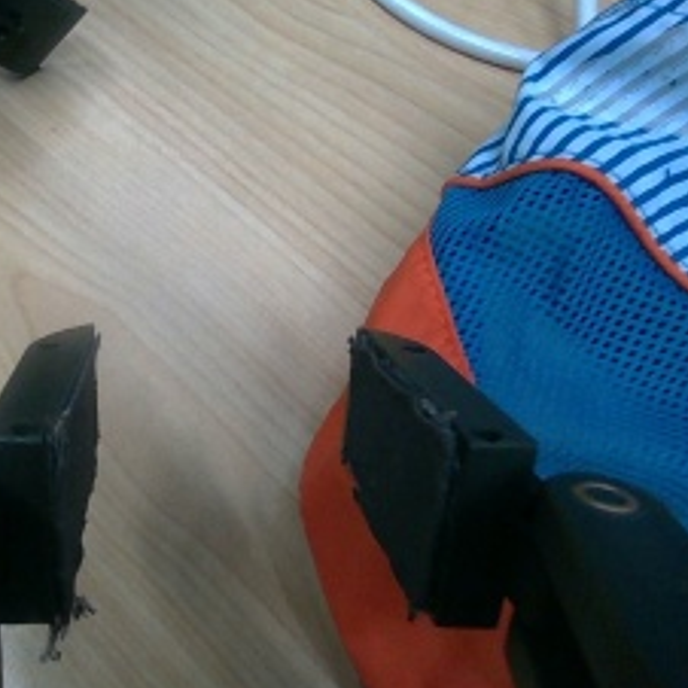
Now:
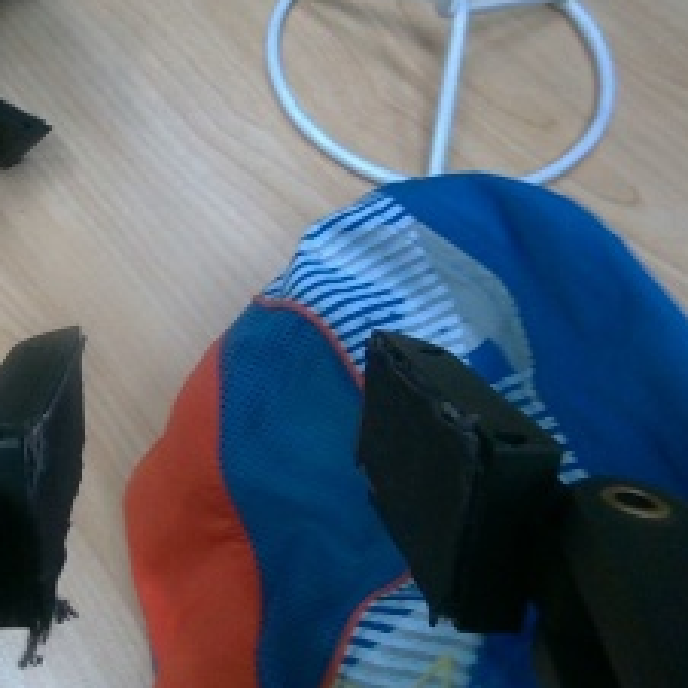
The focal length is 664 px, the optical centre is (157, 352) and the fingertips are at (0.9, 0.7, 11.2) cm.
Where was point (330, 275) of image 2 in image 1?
[585, 122]
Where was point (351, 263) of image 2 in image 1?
[607, 104]
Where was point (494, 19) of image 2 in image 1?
out of view
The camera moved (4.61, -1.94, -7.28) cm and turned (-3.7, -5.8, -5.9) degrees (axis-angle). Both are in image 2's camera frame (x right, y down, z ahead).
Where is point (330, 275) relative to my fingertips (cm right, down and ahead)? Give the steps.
Match in image 1: (585, 122)
Lens distortion: small
Corrected for the turn = (585, 122) rotated by (3.7, 5.8, 5.9) degrees = (726, 107)
Disparity in x = 726 - 330 = 396 px
Pixels from centre = 726 - 157 = 569 px
Depth = (focal length × move right - pixels from centre × move ahead) / disparity = (664 × 4.61 - 569 × (-7.28)) / 396 = (3061.04 - (-4142.32)) / 396 = 7203.36 / 396 = 18.2 cm
Right of the camera = (x - centre x) × depth / focal length = (330 - 157) × 18.2 / 664 = 4.7 cm
Down from the camera = (y - centre y) × depth / focal length = (275 - 352) × 18.2 / 664 = -2.1 cm
Offset = (right, down, depth) - fingertips = (4.7, -2.1, 18.2) - (0.9, 0.7, 11.2) = (3.8, -2.8, 7.0) cm
Between the fingers? no
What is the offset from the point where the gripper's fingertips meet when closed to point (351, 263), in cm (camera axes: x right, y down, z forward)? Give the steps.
Match in image 1: (607, 104)
Lens distortion: small
Corrected for the turn = (607, 104) rotated by (3.7, 5.8, 5.9) degrees = (755, 88)
Disparity in x = 755 - 351 = 404 px
Pixels from centre = 755 - 157 = 598 px
Depth = (focal length × move right - pixels from centre × move ahead) / disparity = (664 × 4.61 - 598 × (-7.28)) / 404 = (3061.04 - (-4353.44)) / 404 = 7414.48 / 404 = 18.4 cm
Right of the camera = (x - centre x) × depth / focal length = (351 - 157) × 18.4 / 664 = 5.4 cm
Down from the camera = (y - centre y) × depth / focal length = (263 - 352) × 18.4 / 664 = -2.5 cm
Offset = (right, down, depth) - fingertips = (5.4, -2.5, 18.4) - (0.9, 0.7, 11.2) = (4.5, -3.2, 7.2) cm
Between the fingers? no
